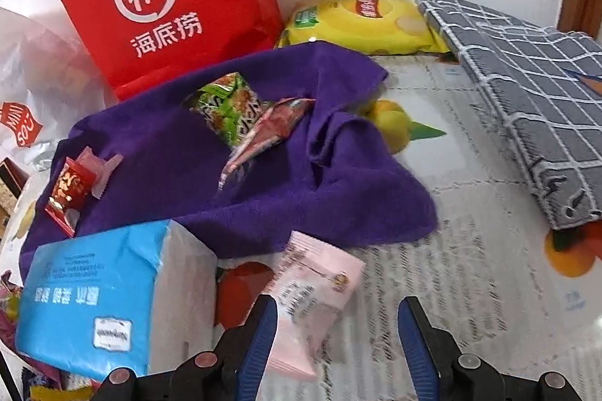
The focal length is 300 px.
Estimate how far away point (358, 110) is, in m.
0.225
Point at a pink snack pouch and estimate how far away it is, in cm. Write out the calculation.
Pixel: (315, 285)
Edge pixels: (264, 289), (334, 322)
Apparent span = √((334 − 264)² + (322 − 289)²) = 77 px
Physical span ≈ 4.0 cm
Depth = focal length × physical span ÷ apparent span = 300 × 4.0 ÷ 77 = 15.6 cm
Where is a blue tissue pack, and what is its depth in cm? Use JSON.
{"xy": [102, 290], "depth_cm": 11.3}
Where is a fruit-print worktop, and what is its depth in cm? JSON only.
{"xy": [503, 310], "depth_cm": 14.3}
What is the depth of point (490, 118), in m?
0.222
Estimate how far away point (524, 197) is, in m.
0.178
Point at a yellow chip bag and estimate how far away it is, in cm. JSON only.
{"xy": [361, 24], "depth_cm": 27.6}
